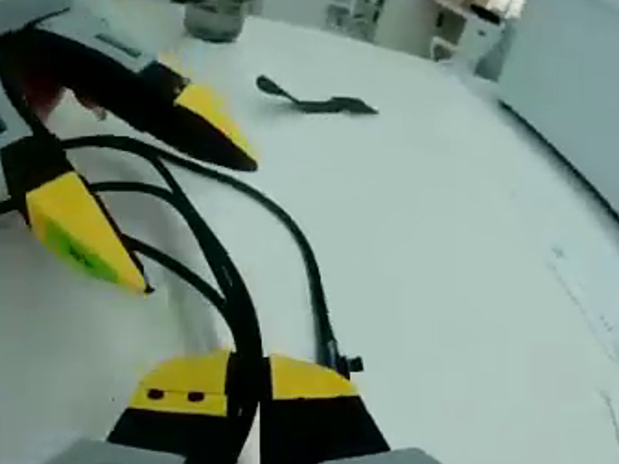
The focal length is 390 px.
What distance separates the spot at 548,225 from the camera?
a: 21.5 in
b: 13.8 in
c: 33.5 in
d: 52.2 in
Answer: b
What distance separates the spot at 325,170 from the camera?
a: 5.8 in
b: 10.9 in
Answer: b
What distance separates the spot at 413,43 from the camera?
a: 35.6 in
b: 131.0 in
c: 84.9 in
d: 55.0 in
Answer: b
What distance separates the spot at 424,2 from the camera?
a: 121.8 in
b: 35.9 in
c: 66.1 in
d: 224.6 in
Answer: a
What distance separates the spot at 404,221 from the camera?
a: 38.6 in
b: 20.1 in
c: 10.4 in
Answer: c
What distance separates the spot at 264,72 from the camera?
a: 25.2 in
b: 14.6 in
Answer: b
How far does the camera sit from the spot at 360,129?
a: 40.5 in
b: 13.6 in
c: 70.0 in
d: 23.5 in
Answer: b
